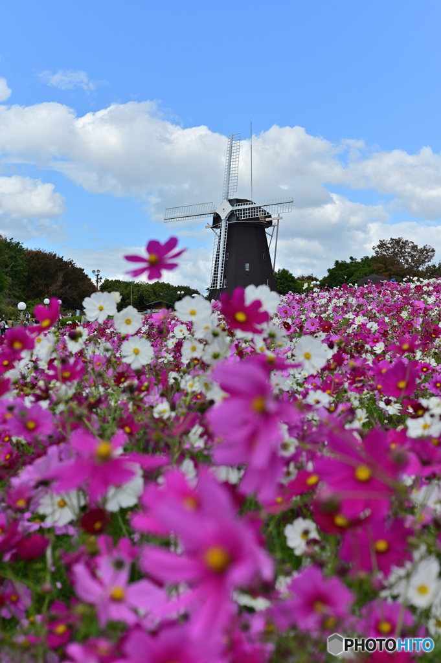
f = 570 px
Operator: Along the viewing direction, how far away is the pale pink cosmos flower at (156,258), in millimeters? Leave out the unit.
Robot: 682
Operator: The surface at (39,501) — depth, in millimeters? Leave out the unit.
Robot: 673
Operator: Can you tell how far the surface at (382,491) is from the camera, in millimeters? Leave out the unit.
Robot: 446
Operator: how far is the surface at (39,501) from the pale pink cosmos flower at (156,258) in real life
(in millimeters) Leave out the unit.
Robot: 320
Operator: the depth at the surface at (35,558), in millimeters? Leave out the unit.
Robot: 632
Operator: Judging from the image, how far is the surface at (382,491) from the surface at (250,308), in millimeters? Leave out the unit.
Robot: 259
